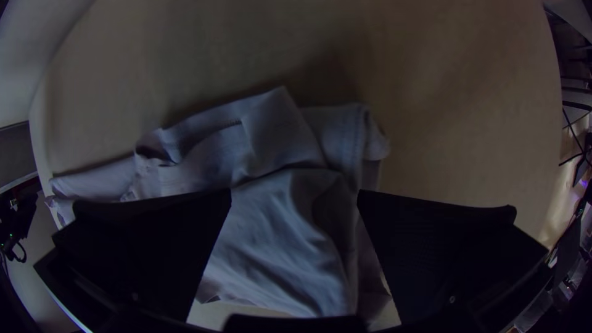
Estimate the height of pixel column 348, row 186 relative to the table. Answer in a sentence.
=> Its height is 38 mm.
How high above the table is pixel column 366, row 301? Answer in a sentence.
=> Its height is 29 mm.
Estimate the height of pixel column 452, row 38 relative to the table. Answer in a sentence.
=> It's 0 mm up.
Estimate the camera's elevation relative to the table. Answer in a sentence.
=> The camera is at 134 mm.
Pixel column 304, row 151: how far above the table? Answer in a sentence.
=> It's 36 mm up.
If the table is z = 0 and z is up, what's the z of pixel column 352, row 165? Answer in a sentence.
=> It's 35 mm up.
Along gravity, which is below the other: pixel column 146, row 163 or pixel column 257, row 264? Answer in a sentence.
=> It's pixel column 146, row 163.
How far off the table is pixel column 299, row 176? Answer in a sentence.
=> Its height is 41 mm.
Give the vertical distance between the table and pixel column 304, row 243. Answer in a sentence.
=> It's 51 mm up.
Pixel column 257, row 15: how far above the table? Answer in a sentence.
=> Its height is 0 mm.
